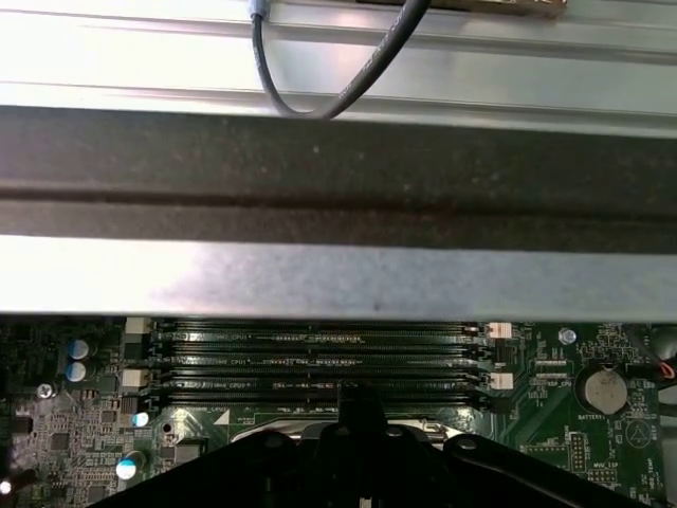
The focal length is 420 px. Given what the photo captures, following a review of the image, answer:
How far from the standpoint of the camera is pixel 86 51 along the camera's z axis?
21.9 cm

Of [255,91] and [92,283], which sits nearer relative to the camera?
[92,283]

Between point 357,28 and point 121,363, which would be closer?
point 121,363

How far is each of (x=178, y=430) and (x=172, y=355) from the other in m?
0.032

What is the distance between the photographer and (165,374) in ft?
0.579

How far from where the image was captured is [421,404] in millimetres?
186

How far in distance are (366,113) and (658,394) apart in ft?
0.667

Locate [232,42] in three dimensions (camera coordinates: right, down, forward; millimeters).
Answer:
(-56, -118, 225)

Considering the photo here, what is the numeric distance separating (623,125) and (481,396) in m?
0.182

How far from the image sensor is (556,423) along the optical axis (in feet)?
0.628

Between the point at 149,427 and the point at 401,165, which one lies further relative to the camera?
the point at 149,427

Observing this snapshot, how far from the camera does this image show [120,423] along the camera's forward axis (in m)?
0.178

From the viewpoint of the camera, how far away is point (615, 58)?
9.66 inches

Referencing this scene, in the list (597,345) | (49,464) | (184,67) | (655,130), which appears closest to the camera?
(49,464)

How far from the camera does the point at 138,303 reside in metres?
0.038

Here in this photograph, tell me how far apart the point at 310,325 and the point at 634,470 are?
0.537 ft

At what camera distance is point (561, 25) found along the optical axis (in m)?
0.245

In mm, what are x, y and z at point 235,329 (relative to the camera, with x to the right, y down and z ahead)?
(-44, 30, 185)

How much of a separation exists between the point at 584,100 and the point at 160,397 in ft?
0.895

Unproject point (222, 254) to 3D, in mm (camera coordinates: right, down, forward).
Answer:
(-10, -1, 39)

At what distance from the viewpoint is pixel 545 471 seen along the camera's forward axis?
3.60 inches

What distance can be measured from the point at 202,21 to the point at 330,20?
2.74 inches

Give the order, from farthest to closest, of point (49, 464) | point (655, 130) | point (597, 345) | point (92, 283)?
point (655, 130)
point (597, 345)
point (49, 464)
point (92, 283)
